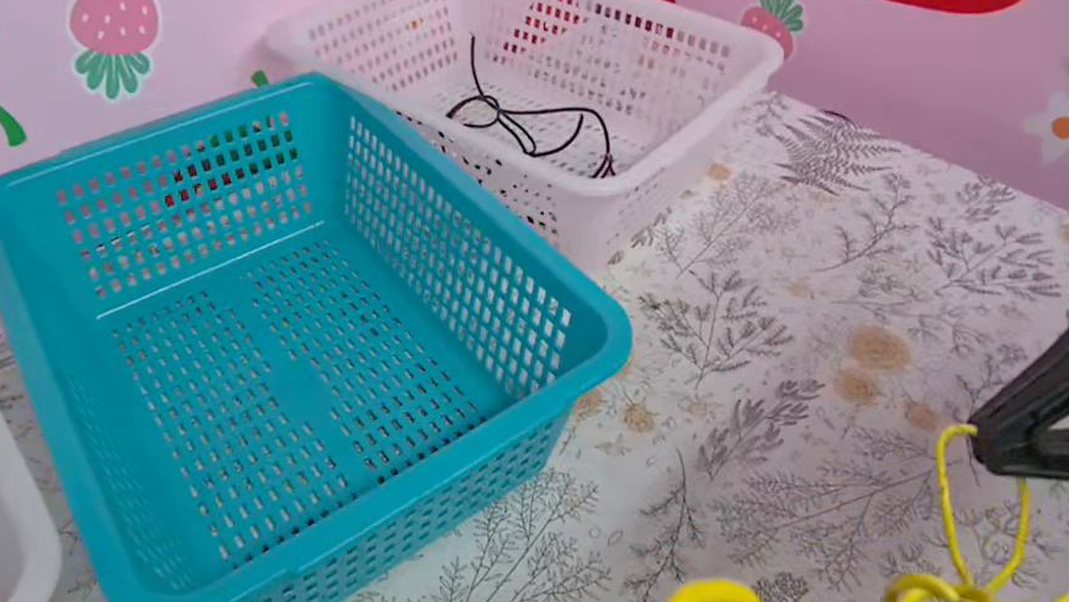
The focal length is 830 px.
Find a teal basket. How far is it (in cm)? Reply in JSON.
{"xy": [310, 349], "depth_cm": 55.7}
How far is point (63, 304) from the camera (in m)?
0.551
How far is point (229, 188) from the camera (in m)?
0.605
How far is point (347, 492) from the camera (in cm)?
47.3
